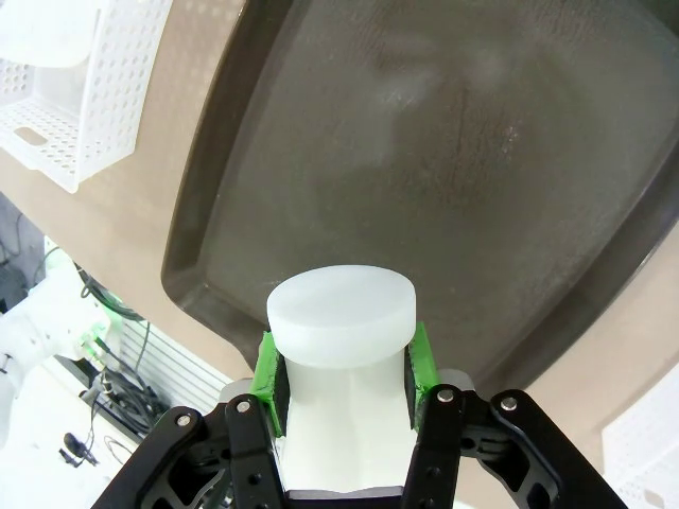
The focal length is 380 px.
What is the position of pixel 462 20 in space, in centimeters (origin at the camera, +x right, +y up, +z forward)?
(6.8, 13.7, 17.7)

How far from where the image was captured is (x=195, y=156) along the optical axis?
0.238 meters

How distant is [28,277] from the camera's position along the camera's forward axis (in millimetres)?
1816

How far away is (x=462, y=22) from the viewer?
17.8cm

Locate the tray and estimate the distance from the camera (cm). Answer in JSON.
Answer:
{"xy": [424, 139], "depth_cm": 21.6}

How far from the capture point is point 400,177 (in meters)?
0.231

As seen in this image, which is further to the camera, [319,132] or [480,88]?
[319,132]

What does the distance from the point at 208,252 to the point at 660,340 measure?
1.226 ft

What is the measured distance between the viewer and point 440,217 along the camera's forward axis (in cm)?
23.5

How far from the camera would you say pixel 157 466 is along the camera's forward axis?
0.258 ft

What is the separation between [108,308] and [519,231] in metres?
0.633

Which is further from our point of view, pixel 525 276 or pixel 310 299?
pixel 525 276

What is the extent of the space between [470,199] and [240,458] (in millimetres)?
196

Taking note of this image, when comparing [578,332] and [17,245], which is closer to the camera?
[578,332]

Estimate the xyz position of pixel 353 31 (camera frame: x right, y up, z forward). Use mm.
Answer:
(8, 137, 197)

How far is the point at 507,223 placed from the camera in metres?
0.223

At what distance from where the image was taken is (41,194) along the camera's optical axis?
34.6cm

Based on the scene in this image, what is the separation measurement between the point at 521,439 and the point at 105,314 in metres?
0.695
